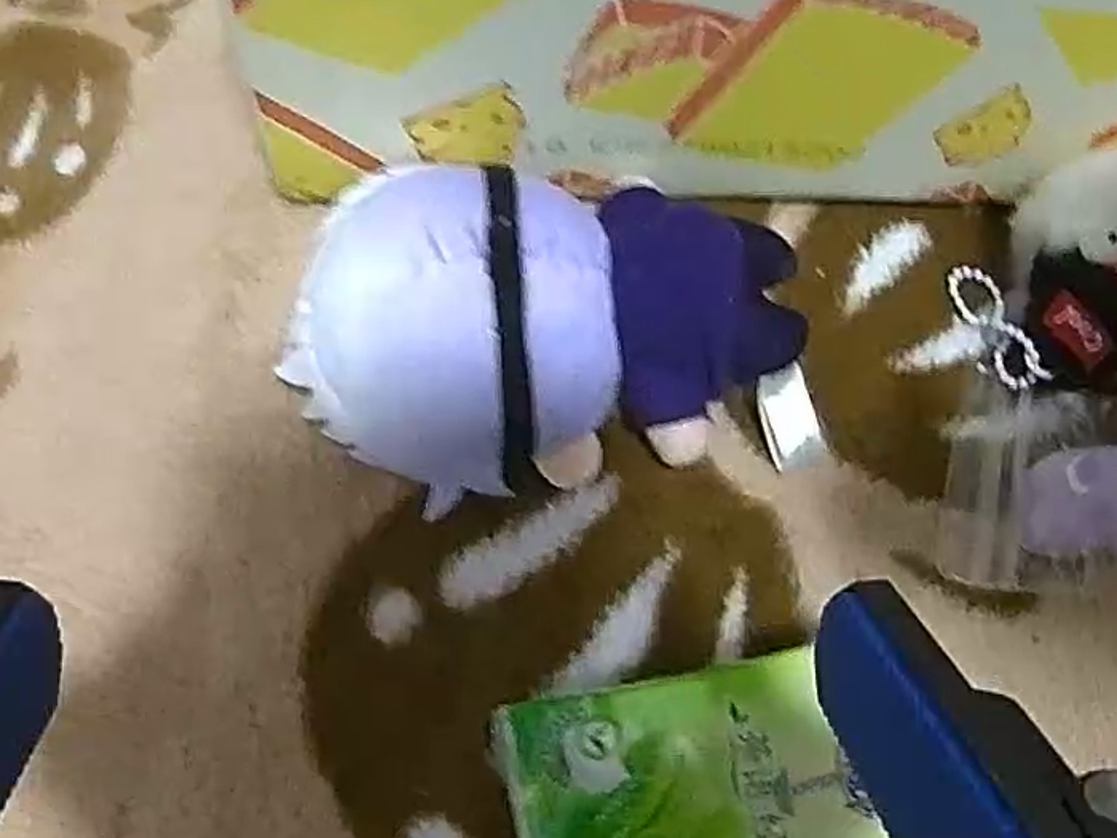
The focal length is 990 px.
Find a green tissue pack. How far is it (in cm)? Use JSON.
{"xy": [694, 810], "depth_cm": 15.3}
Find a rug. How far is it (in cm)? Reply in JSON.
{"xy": [71, 428], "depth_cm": 23.7}
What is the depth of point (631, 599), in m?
0.200
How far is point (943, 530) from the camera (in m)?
0.201
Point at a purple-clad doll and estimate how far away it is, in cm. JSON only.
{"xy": [516, 347], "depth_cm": 18.6}
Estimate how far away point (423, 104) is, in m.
0.221
